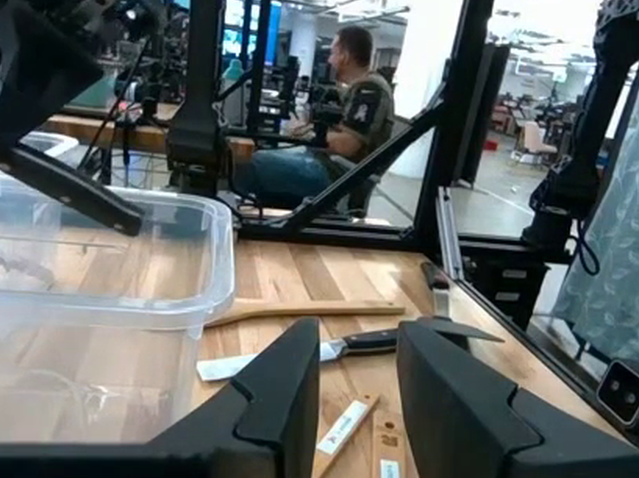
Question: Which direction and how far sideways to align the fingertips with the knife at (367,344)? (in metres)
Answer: 0.038 m to the right

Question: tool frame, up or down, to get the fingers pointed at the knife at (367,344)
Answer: down

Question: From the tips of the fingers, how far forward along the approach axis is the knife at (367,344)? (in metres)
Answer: 0.347 m

